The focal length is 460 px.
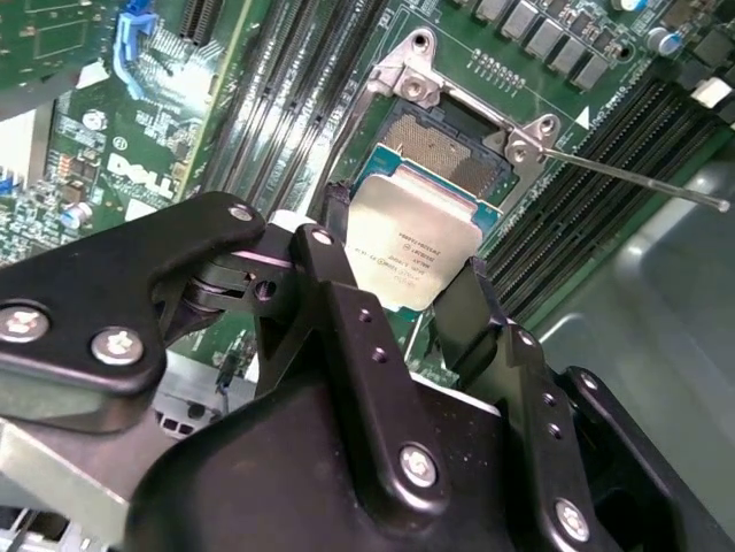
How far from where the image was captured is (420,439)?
67 millimetres

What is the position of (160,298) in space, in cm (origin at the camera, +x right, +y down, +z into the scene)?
(-3.9, 0.5, 8.6)

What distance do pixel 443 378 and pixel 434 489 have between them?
0.192 metres

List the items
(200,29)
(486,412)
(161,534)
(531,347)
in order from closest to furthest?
(161,534) → (486,412) → (531,347) → (200,29)

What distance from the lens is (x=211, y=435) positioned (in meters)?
0.061

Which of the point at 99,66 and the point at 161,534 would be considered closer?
the point at 161,534

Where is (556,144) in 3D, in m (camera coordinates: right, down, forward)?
(0.072, -0.049, 0.172)

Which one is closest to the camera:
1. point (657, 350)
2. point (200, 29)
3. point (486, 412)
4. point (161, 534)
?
point (161, 534)

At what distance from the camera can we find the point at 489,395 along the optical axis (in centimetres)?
10.7

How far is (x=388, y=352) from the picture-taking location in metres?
0.082

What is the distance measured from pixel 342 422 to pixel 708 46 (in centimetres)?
16.9

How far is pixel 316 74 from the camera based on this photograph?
0.158m

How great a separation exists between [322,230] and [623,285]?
142 mm

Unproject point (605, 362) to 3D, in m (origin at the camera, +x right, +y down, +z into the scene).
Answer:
(0.097, 0.037, 0.182)

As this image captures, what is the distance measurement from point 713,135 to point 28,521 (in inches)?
13.09

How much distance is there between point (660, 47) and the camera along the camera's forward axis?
0.145 metres

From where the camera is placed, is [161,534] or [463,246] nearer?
[161,534]

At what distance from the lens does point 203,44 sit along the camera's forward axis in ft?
0.496

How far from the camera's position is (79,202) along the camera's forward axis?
19.1 cm

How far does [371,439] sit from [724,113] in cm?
15.9

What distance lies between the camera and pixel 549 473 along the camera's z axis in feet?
0.249

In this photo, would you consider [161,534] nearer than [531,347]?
Yes

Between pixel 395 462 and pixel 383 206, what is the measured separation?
3.69 inches
